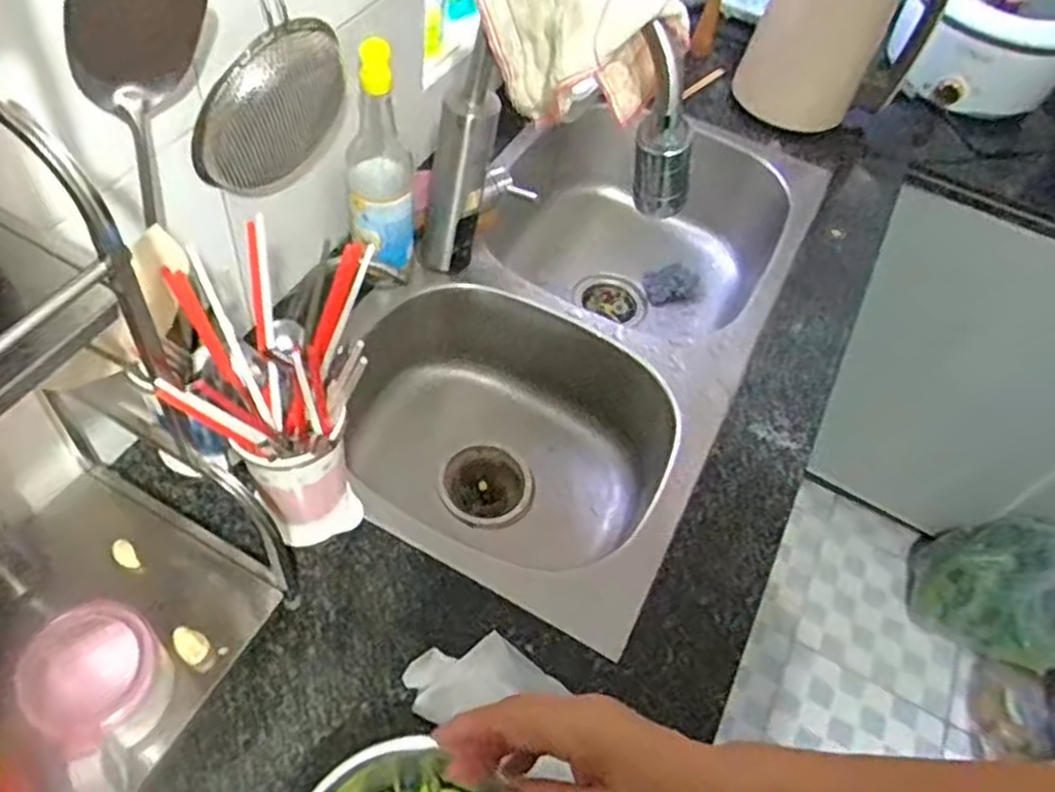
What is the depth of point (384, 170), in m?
0.739
